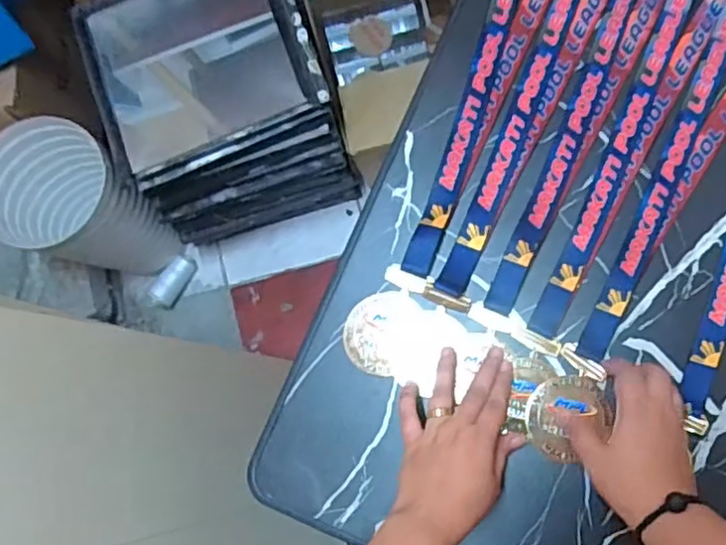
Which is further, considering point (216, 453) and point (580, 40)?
point (216, 453)

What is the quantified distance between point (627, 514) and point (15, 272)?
4.380ft

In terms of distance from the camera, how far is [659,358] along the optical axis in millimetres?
536

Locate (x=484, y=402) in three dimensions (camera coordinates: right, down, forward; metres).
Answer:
(0.103, 0.110, 0.533)

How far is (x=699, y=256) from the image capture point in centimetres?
55.2

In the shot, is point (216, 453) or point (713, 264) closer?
point (713, 264)

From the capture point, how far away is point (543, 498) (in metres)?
0.538

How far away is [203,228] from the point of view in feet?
4.429

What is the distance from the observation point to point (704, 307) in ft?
1.764

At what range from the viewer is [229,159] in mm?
1207

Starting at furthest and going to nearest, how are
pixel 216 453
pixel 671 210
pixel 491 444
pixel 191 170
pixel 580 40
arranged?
pixel 191 170
pixel 216 453
pixel 580 40
pixel 671 210
pixel 491 444

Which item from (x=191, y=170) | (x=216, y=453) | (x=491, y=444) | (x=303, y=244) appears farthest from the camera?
(x=303, y=244)

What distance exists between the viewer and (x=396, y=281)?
0.607 meters

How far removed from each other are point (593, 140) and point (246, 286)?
3.186 feet

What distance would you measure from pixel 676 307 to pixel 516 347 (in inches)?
5.86

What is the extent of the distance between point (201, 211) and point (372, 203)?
720mm

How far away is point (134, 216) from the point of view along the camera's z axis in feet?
4.172

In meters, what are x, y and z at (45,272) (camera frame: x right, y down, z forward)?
(-0.615, 0.012, 1.454)

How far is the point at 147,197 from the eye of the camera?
1.246m

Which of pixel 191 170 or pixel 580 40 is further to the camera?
pixel 191 170

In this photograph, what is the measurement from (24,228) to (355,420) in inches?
35.35

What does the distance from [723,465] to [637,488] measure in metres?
0.130

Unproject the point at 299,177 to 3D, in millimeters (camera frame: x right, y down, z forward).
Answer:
(-105, -166, 1257)
